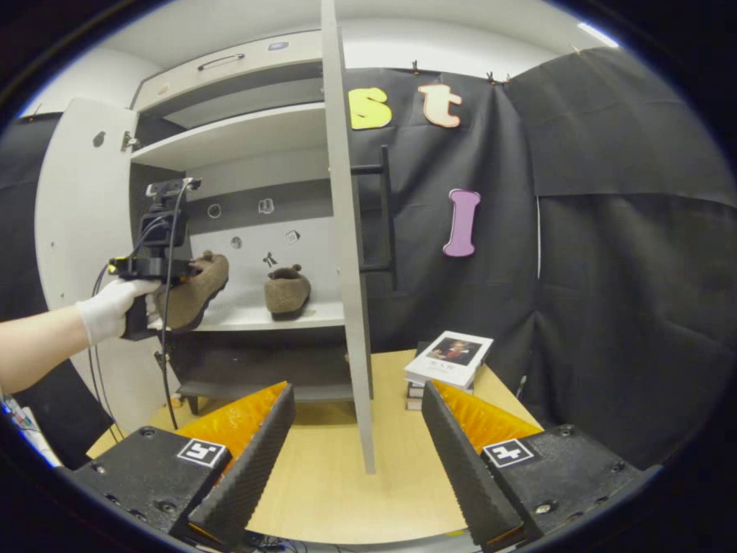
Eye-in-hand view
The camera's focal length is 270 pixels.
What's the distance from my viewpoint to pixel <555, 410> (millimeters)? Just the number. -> 814
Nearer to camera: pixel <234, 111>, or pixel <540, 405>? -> pixel <234, 111>
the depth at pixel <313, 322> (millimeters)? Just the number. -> 476
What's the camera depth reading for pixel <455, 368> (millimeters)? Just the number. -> 650
